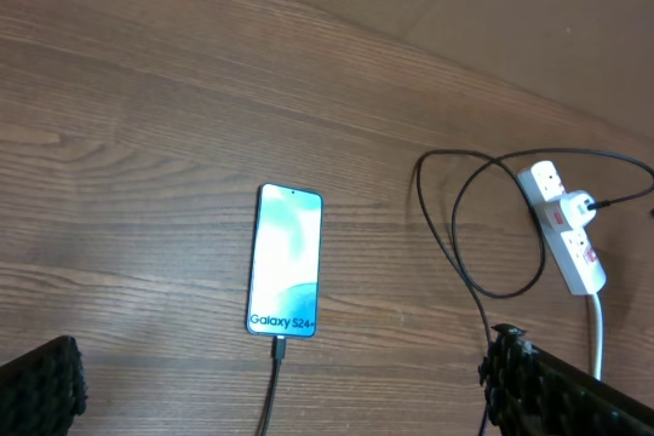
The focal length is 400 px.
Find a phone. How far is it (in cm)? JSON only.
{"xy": [288, 223], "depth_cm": 42.9}
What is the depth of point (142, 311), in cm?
36.1
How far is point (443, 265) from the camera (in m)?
0.509
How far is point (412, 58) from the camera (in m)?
0.577
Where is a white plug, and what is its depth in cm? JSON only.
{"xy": [563, 211], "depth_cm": 54.6}
